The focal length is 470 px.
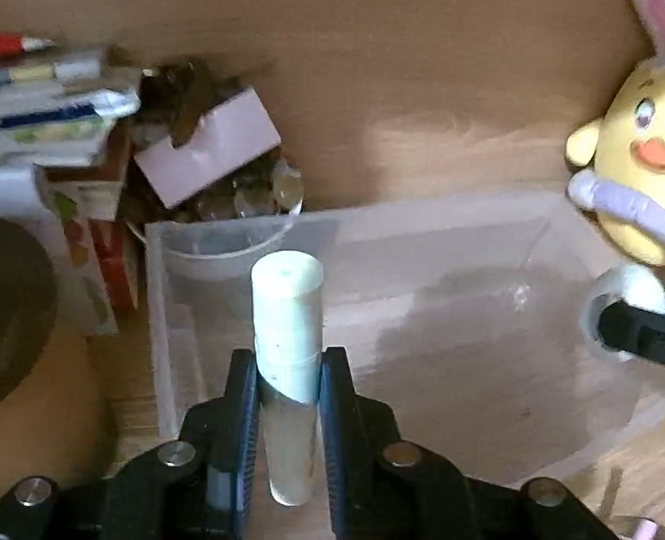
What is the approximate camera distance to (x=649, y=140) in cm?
31.4

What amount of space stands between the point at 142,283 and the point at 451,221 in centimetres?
19.1

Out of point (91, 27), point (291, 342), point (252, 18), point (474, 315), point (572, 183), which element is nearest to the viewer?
point (291, 342)

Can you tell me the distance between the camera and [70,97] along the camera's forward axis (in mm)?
168

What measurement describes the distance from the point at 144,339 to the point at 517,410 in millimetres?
224

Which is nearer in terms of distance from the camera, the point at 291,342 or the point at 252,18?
the point at 291,342

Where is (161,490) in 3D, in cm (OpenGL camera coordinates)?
(-2.6, -3.5, -6.5)

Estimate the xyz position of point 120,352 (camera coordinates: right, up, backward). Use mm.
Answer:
(-121, -49, -249)

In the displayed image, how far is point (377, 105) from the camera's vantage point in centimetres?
33.0

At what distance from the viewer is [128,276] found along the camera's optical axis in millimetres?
241

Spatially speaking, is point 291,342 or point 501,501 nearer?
point 501,501

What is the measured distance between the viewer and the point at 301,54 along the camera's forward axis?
0.28 meters

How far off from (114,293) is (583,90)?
0.42 meters

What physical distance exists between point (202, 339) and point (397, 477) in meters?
0.21

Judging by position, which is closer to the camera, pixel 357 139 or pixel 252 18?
pixel 252 18

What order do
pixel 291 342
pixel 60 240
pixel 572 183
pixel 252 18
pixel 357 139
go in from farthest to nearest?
pixel 572 183
pixel 357 139
pixel 252 18
pixel 60 240
pixel 291 342

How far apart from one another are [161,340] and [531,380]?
0.22m

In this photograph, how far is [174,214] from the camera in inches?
9.90

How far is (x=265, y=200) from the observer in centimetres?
26.3

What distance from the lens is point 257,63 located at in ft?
0.92

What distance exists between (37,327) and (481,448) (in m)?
0.22

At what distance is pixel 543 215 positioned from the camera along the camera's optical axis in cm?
29.4

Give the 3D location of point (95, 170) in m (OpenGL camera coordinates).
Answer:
(-0.101, 0.043, -0.182)
